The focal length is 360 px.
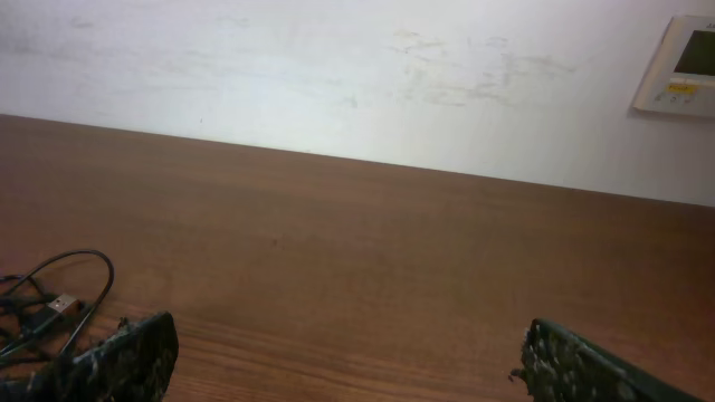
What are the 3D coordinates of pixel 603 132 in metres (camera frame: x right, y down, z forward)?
(0.386, -0.106, 0.557)

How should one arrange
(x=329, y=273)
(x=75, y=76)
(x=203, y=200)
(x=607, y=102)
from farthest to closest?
(x=75, y=76)
(x=607, y=102)
(x=203, y=200)
(x=329, y=273)

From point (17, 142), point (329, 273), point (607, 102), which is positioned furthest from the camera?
point (17, 142)

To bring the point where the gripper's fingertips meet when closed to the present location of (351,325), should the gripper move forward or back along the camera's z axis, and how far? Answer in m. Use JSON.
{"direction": "forward", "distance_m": 0.219}

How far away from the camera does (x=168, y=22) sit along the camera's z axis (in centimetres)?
56.3

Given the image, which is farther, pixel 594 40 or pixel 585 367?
pixel 594 40

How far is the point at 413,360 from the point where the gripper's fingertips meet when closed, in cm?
22.0

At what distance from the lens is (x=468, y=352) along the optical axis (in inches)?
11.78

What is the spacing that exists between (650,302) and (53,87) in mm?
942

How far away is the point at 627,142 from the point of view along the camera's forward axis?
559 millimetres

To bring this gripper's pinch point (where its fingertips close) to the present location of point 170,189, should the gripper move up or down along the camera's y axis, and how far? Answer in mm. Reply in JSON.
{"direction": "up", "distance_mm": 50}

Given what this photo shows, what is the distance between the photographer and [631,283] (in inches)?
15.61

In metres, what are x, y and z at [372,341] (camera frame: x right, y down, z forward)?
(0.015, 0.117, 0.301)

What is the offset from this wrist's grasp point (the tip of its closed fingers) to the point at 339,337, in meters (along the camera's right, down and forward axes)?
(-0.012, 0.079, 0.206)

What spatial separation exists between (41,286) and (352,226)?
0.31m

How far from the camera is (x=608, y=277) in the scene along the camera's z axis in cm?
40.1

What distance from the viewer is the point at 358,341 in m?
0.30

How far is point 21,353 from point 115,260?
10.8 centimetres

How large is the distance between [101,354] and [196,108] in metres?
0.63

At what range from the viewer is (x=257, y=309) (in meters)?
0.32

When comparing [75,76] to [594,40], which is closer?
[594,40]

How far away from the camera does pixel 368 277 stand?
1.210ft

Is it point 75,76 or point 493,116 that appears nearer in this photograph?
point 493,116

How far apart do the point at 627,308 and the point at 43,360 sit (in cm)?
51.1

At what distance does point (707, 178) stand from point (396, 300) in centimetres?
58.2

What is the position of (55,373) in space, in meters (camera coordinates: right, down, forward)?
(-0.051, 0.029, 0.061)

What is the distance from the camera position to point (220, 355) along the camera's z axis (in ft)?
0.91
